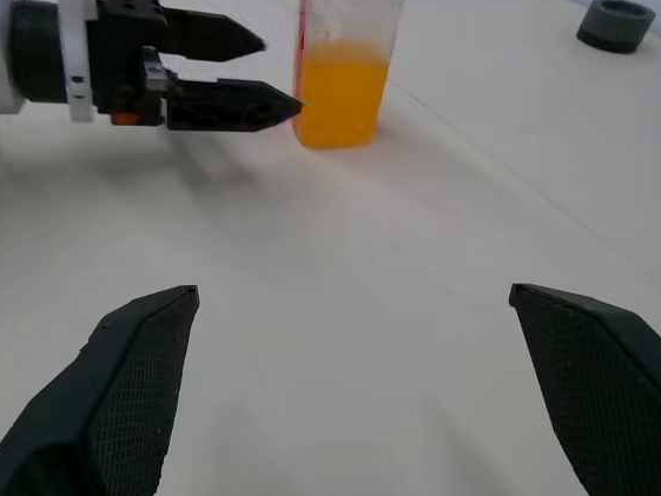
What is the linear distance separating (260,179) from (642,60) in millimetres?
457

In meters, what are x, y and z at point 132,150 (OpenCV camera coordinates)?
(-0.127, -0.063, 0.295)

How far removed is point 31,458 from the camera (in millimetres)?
52

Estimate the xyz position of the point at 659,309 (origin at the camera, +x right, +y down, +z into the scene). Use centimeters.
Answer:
(16.8, 3.1, 24.3)

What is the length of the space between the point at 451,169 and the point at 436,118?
6.7 cm

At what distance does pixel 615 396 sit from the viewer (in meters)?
0.07

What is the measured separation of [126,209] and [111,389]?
0.22m

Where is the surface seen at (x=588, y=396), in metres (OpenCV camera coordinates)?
(0.042, 0.024, 0.077)

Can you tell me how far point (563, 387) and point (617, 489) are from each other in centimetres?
1.8

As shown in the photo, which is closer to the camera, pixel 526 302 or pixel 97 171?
pixel 526 302

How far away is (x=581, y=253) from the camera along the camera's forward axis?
0.27 m

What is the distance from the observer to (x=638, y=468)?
2.59 inches

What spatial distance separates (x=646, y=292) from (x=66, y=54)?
0.32m

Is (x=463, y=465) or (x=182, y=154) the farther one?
(x=182, y=154)

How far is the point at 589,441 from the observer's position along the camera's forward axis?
7.6 cm

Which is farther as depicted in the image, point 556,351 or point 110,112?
point 110,112

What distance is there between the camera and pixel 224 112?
9.73 inches

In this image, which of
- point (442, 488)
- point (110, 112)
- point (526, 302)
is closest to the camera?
point (526, 302)

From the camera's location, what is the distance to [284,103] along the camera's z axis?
25.8 centimetres

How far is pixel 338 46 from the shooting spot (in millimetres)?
270

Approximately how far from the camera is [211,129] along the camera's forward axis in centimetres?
25.3

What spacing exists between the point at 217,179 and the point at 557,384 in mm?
236

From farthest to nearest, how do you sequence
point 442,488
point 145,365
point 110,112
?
point 110,112 → point 442,488 → point 145,365
